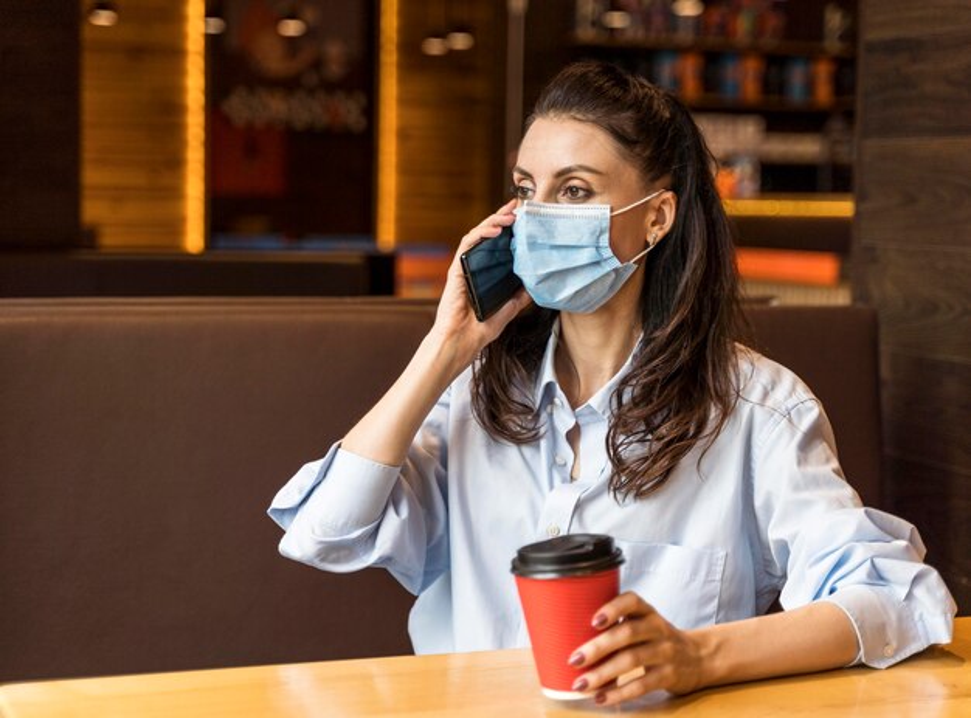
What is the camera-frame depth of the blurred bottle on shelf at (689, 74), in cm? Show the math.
Edges: (691, 51), (690, 103)
Real size across the line of sight ≈ 36.1 cm
Size in pixels = sqrt((691 - 690)^2 + (103 - 51)^2) = 52 px
Focal length ≈ 1450 px
Depth = focal length * real size / size in pixels = 1450 * 36.1 / 52 = 1006.6 cm
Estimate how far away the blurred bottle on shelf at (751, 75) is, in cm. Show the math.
Edges: (752, 53), (752, 104)
Real size across the line of sight ≈ 36.1 cm
Size in pixels = 104 - 53 = 51 px
Depth = focal length * real size / size in pixels = 1450 * 36.1 / 51 = 1026.4 cm
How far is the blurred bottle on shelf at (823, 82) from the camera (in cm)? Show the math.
Edges: (824, 56), (822, 107)
Real size across the line of sight ≈ 36.8 cm
Size in pixels = sqrt((824 - 822)^2 + (107 - 56)^2) = 51 px
Depth = focal length * real size / size in pixels = 1450 * 36.8 / 51 = 1046.3 cm
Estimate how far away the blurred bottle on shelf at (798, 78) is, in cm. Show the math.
Edges: (797, 57), (797, 104)
Real size across the line of sight ≈ 33.7 cm
Size in pixels = 104 - 57 = 47 px
Depth = focal length * real size / size in pixels = 1450 * 33.7 / 47 = 1039.7 cm
